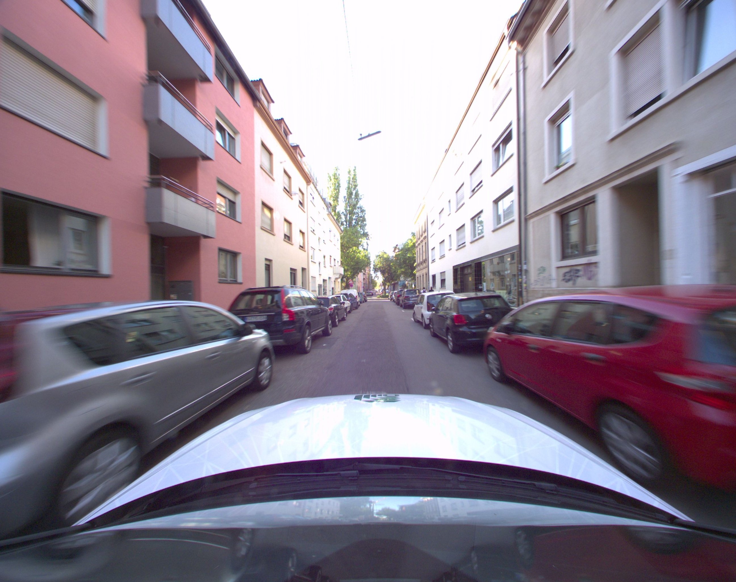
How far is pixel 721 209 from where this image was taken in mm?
5326

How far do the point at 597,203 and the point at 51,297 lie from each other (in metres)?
12.2

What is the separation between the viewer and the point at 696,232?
5018 millimetres

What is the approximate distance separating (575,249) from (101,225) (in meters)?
13.0

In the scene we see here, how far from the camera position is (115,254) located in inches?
257

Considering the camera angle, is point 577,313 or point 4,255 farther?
point 4,255

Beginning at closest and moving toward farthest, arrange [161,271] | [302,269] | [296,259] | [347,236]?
[161,271], [296,259], [302,269], [347,236]

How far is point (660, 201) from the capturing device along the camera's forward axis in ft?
18.1

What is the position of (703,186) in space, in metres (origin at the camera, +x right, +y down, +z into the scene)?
(5.98, -1.83, 4.98)

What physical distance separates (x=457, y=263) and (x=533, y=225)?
9778 mm

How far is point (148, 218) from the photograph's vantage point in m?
7.39

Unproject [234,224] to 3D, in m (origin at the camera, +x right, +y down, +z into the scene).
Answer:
(-5.99, -2.75, 11.89)

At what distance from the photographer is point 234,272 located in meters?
12.6

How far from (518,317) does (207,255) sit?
33.6ft

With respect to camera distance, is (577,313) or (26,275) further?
(26,275)

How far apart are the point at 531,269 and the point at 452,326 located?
551cm

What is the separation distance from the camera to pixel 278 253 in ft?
56.4

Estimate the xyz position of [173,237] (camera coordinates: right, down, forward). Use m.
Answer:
(-7.01, -1.78, 9.67)

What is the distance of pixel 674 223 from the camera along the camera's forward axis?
528 cm

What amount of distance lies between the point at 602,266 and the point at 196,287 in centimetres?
1231

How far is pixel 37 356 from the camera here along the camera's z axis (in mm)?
1731

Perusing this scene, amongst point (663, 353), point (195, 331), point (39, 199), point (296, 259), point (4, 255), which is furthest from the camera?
point (296, 259)
